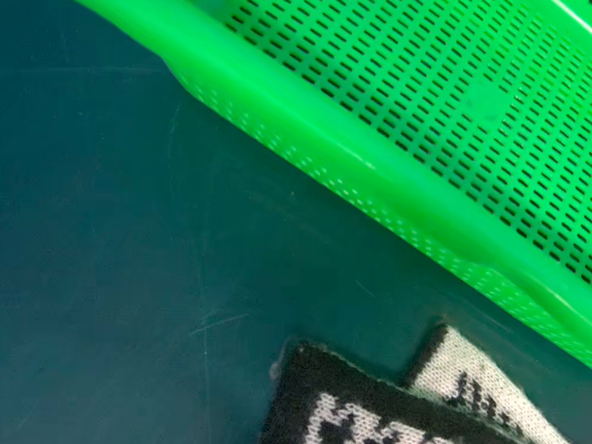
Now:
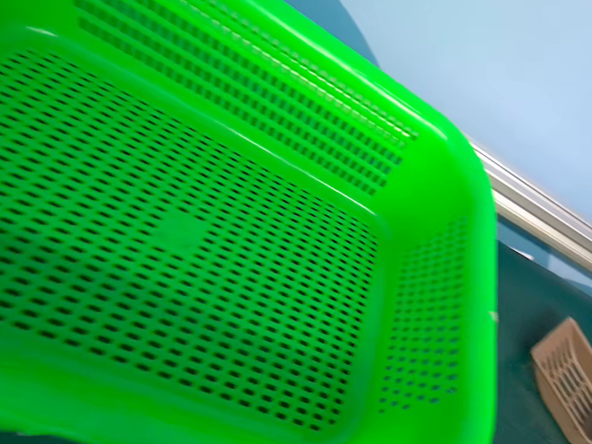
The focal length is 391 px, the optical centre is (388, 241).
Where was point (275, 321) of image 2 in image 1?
[570, 219]
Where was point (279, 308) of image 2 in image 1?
[574, 205]
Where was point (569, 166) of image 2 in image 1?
out of view
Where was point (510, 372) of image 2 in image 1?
out of view
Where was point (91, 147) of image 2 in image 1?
out of view
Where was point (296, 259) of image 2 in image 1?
out of view
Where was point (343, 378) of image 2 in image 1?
out of view
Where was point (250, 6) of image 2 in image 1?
out of view
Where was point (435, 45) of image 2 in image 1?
out of view
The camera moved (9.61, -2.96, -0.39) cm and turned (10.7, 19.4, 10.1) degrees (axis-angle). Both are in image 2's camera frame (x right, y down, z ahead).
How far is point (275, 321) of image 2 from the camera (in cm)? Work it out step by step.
Match in image 1: (570, 219)
Lens distortion: small
Corrected for the turn = (570, 219) rotated by (-10.7, -19.4, -10.1) degrees = (427, 273)
Parallax in x = 427 - 275 = 152 px
Pixels from centre = 427 - 388 = 39 px
Depth = (focal length * move right - pixels from centre * move ahead) / parallax = (391 * 9.61 - 39 * (-0.39)) / 152 = (3757.51 - (-15.21)) / 152 = 3772.72 / 152 = 24.8 cm
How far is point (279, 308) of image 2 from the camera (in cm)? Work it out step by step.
Match in image 1: (574, 205)
Lens distortion: small
Corrected for the turn = (574, 205) rotated by (-10.7, -19.4, -10.1) degrees = (427, 260)
Parallax in x = 427 - 279 = 148 px
Pixels from centre = 427 - 388 = 39 px
Depth = (focal length * move right - pixels from centre * move ahead) / parallax = (391 * 9.61 - 39 * (-0.39)) / 148 = (3757.51 - (-15.21)) / 148 = 3772.72 / 148 = 25.5 cm
